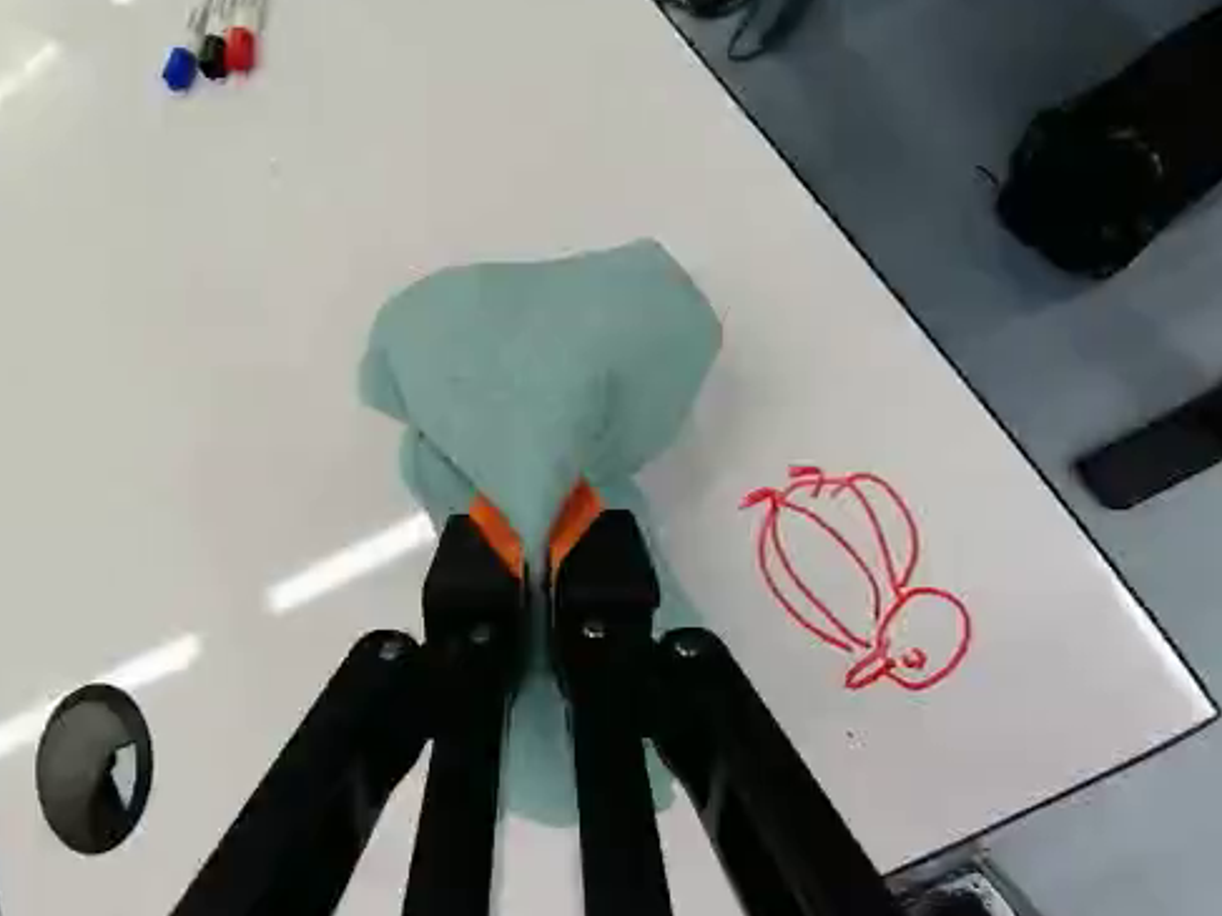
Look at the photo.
[request] For a two-finger grasp, how wide is the red marker drawing? (in cm) Number only.
[reply] 6.4
